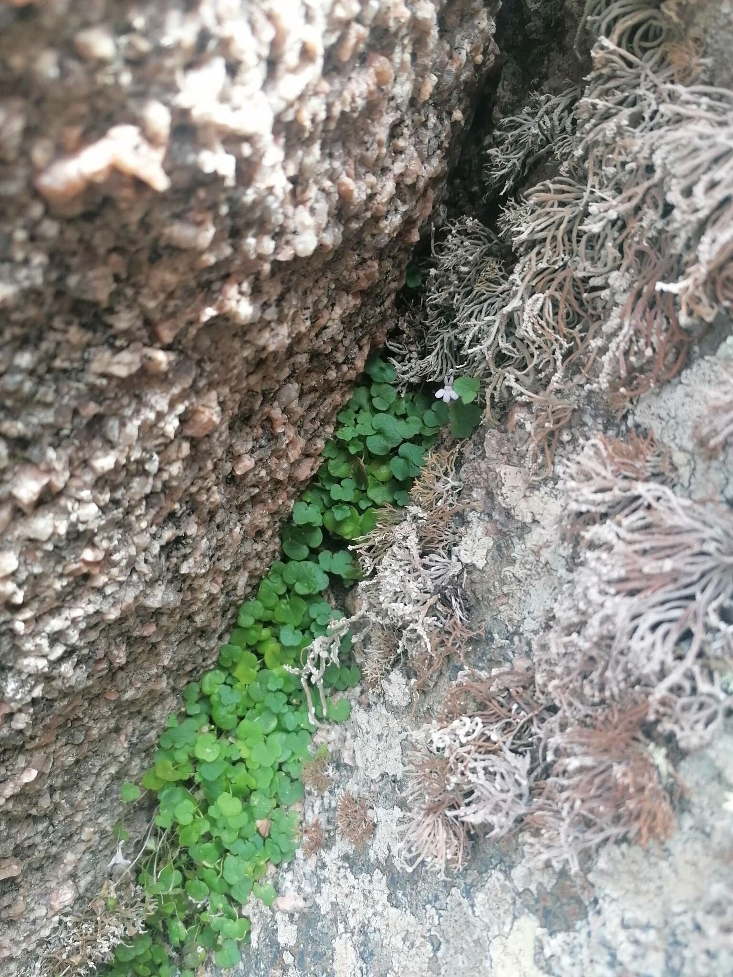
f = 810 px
[INFO] deeper object, the spot at (657, 605) vs the brownish lichen seen at (355, 820): brownish lichen seen at (355, 820)
[INFO] d(the brownish lichen seen at (355, 820), the spot at (540, 292)) (mm): 181
[INFO] depth offset the spot at (540, 292) relative to the spot at (227, 228) (mm): 50
[INFO] the spot at (225, 809) range from camera (mm): 292
[INFO] Euclidean the spot at (227, 228)–the spot at (225, 809) (mm): 204
